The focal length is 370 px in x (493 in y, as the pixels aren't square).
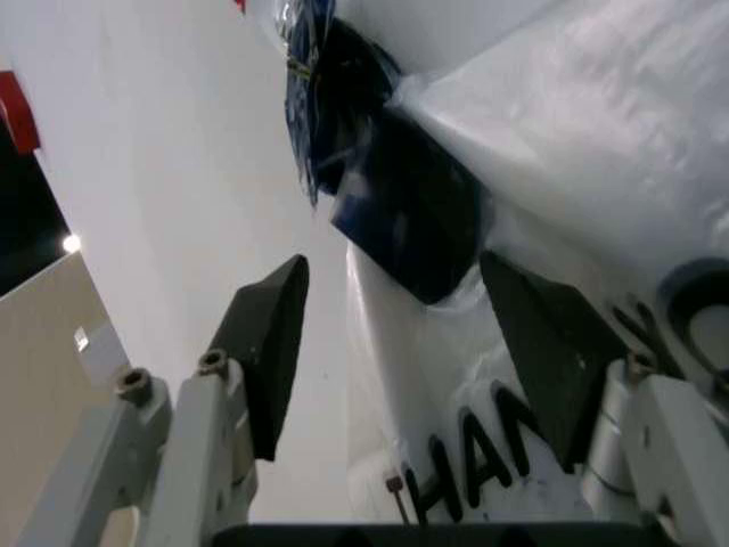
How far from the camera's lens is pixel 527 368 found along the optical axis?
0.096 metres

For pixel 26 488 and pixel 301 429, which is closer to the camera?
pixel 301 429

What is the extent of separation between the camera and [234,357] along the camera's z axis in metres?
0.083

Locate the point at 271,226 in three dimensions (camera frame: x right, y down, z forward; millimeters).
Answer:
(-55, -23, 229)

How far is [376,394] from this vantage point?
16.0 cm

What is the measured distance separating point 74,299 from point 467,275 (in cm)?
229.7

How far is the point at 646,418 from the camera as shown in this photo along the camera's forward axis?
0.067m

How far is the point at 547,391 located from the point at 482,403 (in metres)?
0.052

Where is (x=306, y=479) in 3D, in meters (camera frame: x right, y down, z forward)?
(-0.044, 0.124, 0.298)

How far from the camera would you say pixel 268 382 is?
0.279 ft

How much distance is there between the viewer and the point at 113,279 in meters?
0.644

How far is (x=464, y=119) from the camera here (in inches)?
4.23

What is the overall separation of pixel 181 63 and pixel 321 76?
0.171 m

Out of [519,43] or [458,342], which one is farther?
[458,342]

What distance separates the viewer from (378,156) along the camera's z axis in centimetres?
12.6

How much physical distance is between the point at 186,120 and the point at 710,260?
11.53 inches

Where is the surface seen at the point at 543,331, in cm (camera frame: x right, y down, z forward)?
(4.4, 1.0, 8.9)

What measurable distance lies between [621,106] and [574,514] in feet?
0.321

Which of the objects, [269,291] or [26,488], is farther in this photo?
[26,488]

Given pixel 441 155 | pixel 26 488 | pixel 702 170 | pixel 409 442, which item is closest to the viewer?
pixel 702 170

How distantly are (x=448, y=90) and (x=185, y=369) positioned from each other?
1.536 ft

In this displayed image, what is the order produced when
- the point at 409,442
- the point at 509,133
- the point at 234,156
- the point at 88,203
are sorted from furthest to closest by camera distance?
the point at 88,203, the point at 234,156, the point at 409,442, the point at 509,133

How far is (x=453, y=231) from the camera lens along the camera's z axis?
0.421ft
